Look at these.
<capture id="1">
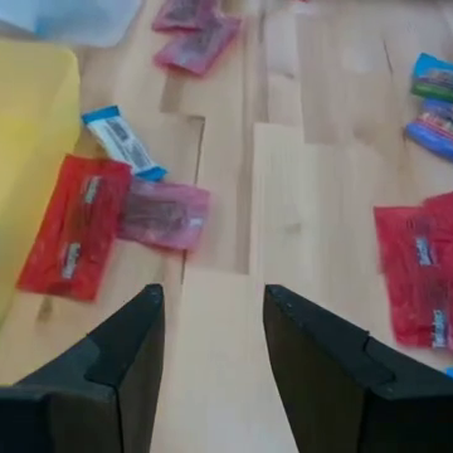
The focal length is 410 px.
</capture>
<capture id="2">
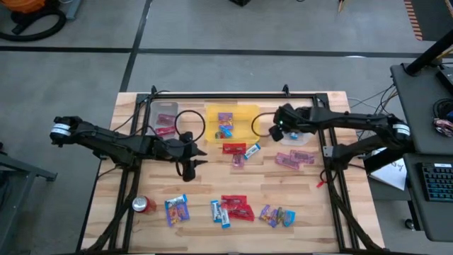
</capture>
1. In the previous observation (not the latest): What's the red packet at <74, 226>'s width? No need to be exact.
Approx. 5 cm
